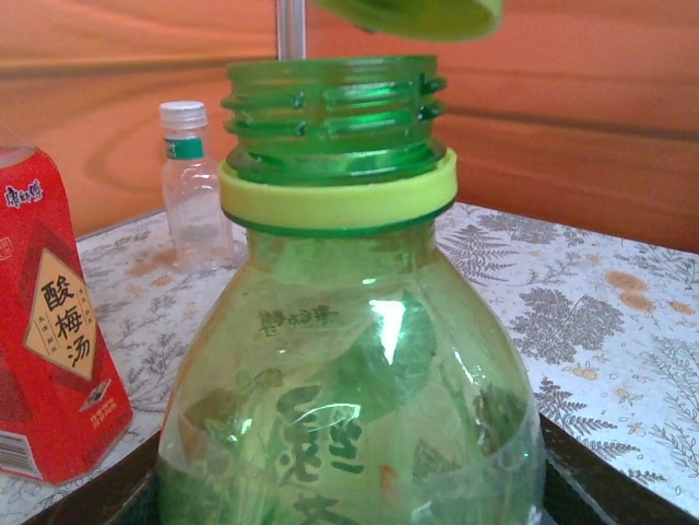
Is the surface at (116, 36) less than 100 cm away from where the picture was taken? Reply YES or NO.
=> YES
Which is nearer to us in this shot, the surface at (185, 130) or the surface at (54, 124)?
=> the surface at (185, 130)
Please report the distance between the lens and the surface at (477, 280). Report lengths in cm.
=> 43.7 cm
I'd like the distance from the camera to the surface at (624, 438). Report lengths in cm.
=> 26.7 cm
Determine whether the surface at (80, 387) is located at a distance greater than 50 cm from the camera. Reply YES or NO.
=> NO
What's the distance from my viewpoint to the surface at (608, 100)? Report lengths in cm.
=> 53.5 cm
